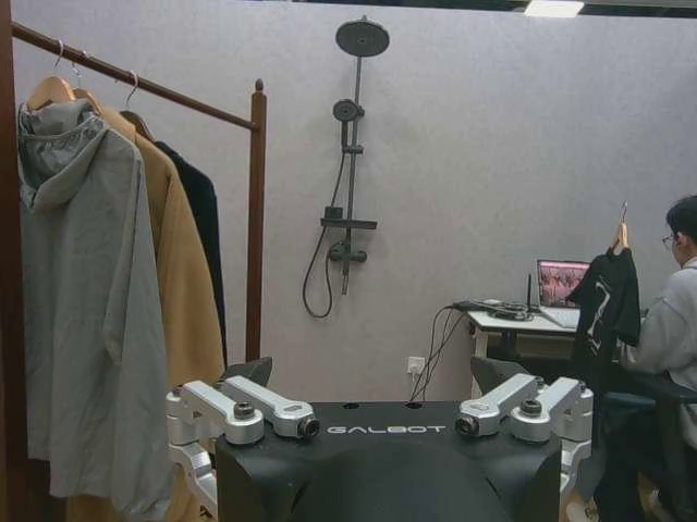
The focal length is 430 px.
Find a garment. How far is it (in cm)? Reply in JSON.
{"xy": [93, 315], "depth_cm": 73.1}
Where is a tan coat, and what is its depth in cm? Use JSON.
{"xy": [190, 314], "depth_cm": 77.6}
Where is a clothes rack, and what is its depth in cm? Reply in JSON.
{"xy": [11, 415], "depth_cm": 74.5}
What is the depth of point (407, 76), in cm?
212.2
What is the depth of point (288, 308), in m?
2.262
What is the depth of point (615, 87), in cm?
208.3
